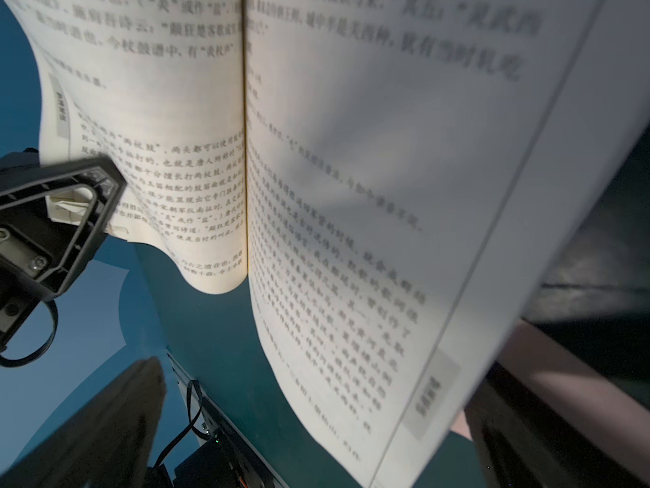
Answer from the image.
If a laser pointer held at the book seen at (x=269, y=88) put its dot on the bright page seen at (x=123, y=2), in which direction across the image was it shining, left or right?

left

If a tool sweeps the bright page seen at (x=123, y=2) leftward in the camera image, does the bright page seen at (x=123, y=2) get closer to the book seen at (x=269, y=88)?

no

